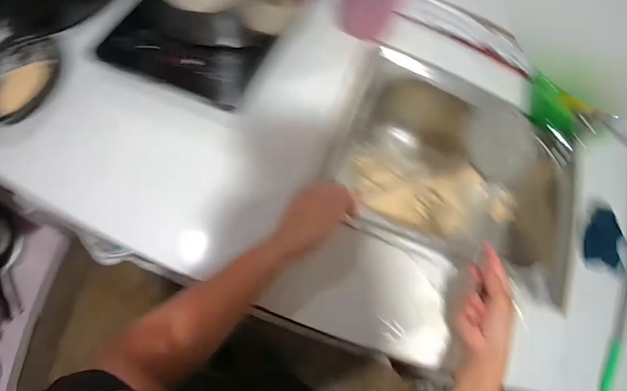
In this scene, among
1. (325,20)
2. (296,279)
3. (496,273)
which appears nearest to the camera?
(496,273)

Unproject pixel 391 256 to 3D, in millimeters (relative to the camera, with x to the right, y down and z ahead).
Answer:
(107, 84, 526)

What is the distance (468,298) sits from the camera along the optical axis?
0.440 m

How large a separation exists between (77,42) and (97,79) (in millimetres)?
68

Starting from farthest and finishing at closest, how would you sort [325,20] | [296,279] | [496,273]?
[325,20]
[296,279]
[496,273]

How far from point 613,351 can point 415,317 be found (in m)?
0.405

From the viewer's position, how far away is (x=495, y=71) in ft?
2.234

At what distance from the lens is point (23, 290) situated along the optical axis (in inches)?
42.52

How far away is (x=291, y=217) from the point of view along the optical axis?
0.435 meters

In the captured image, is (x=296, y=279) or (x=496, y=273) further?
(x=296, y=279)

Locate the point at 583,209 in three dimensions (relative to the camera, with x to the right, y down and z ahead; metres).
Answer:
(0.490, 0.022, 0.589)

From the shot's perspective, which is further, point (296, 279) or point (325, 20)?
point (325, 20)

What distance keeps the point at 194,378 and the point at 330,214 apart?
2.120 feet

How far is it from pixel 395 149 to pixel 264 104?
324mm

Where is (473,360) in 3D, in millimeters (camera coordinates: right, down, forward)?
(186, 190, 399)

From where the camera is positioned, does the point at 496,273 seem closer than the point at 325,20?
Yes

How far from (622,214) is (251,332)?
0.908 meters

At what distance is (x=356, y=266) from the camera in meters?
0.514

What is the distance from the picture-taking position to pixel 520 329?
20.44 inches

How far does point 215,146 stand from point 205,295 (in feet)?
0.885

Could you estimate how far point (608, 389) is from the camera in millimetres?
467

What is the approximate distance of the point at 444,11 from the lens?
651 mm

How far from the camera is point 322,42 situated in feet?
2.090
